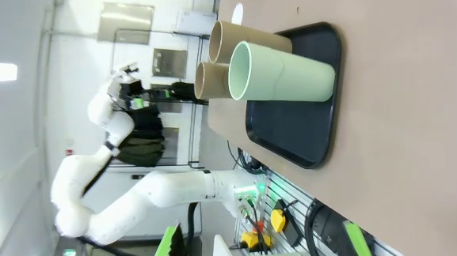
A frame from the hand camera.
Width of the mint cup located at <264, 73> greater than 4 cm? Reply YES or NO.

YES

How long is it, the mint cup located at <264, 73>?

close to 17.2 cm

How far do you reckon the black tray located at <295, 129> is from the mint cup located at <264, 73>?

That's roughly 20.5 cm.

